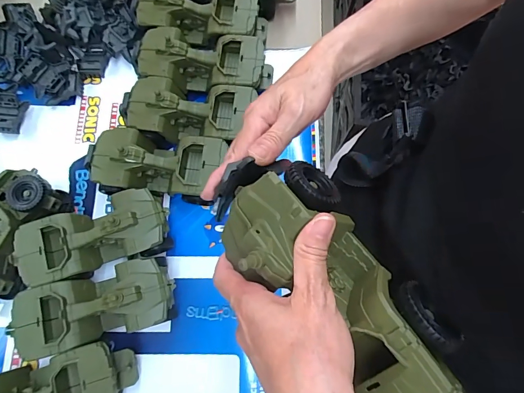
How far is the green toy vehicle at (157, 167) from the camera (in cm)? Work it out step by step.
Endpoints: (88, 156), (221, 162)
Physical size ≈ 17.8 cm
Size in the image = √((221 − 88)² + (162 − 156)²) = 133 px
Focal length ≈ 360 px
Depth = focal length × physical size / size in the image = 360 × 17.8 / 133 = 48.2 cm
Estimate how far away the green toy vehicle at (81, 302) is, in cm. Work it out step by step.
Endpoints: (9, 331), (173, 284)
Physical size ≈ 20.7 cm
Size in the image = √((173 − 9)² + (331 − 284)²) = 171 px
Depth = focal length × physical size / size in the image = 360 × 20.7 / 171 = 43.6 cm
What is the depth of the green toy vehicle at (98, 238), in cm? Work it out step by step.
Endpoints: (14, 263), (165, 212)
Physical size ≈ 20.4 cm
Size in the image = √((165 − 14)² + (263 − 212)²) = 159 px
Depth = focal length × physical size / size in the image = 360 × 20.4 / 159 = 46.2 cm
